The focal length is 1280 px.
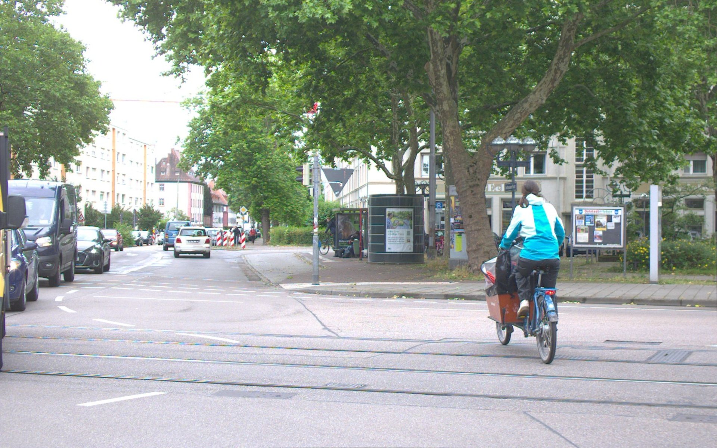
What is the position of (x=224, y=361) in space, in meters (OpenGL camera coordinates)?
(-1.28, -1.37, -12.42)

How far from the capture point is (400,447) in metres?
7.92

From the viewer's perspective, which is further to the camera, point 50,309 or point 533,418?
point 50,309

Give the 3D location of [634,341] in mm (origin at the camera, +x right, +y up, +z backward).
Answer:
(3269, -1424, -15011)

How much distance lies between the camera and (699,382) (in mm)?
11248

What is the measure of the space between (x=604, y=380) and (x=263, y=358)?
344 cm

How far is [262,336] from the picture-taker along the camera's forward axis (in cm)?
1503

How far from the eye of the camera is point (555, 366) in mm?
12190

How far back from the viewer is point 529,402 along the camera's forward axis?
989 centimetres

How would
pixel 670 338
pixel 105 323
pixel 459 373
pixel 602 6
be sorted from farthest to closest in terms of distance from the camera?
pixel 602 6 > pixel 105 323 > pixel 670 338 > pixel 459 373

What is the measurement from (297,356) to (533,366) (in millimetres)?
2377

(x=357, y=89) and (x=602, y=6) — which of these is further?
(x=357, y=89)

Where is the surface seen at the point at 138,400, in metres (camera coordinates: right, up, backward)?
(-1.69, -1.39, -9.91)

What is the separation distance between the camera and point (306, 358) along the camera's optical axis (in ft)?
41.6

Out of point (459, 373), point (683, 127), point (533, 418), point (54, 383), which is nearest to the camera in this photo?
point (533, 418)

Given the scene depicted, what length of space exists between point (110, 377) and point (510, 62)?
109ft

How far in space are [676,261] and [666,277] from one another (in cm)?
576

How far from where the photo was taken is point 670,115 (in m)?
41.7

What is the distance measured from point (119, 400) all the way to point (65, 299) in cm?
1235

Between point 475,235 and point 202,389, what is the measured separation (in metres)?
30.9

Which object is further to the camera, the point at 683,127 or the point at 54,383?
the point at 683,127

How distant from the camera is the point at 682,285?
29.3 meters

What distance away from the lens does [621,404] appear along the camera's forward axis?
9.79 m
